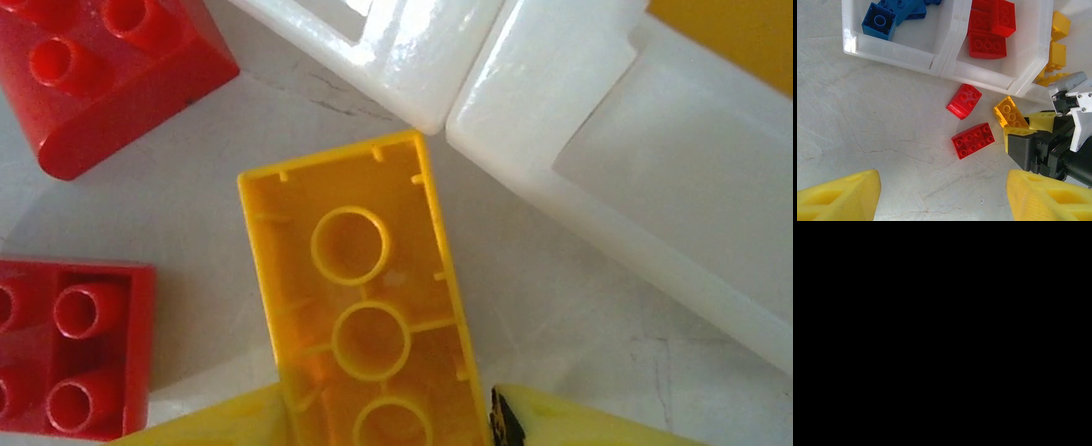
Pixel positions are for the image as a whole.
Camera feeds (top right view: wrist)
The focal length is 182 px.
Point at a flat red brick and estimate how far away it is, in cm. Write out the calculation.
Pixel: (973, 140)
Edge pixels: (967, 128), (978, 150)
Size in the image = √((978 - 967)² + (150 - 128)²) = 25 px
Physical size ≈ 3.5 cm
Distance from the camera = focal length · physical size / size in the image = 182 · 3.5 / 25 = 25.5 cm
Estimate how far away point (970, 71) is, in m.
0.245
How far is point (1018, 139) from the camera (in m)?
0.239
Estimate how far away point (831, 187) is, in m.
0.071
